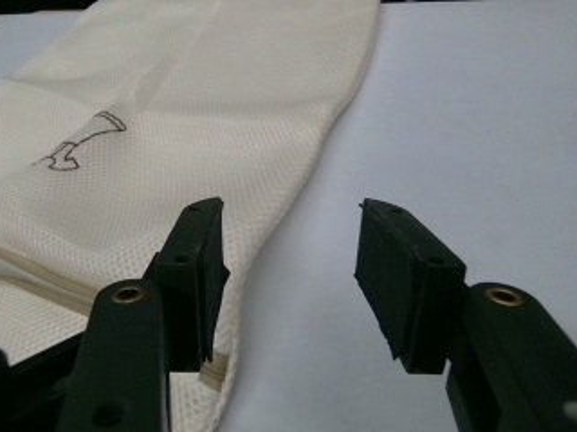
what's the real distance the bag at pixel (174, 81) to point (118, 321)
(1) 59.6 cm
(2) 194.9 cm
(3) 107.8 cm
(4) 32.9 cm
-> (4) 32.9 cm
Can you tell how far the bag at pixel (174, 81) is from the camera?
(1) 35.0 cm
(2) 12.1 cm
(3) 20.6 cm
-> (1) 35.0 cm
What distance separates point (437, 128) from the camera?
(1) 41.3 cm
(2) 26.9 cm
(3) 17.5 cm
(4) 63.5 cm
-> (2) 26.9 cm
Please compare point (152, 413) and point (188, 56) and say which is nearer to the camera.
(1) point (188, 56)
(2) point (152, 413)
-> (2) point (152, 413)
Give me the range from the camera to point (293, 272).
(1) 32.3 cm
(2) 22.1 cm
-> (2) 22.1 cm
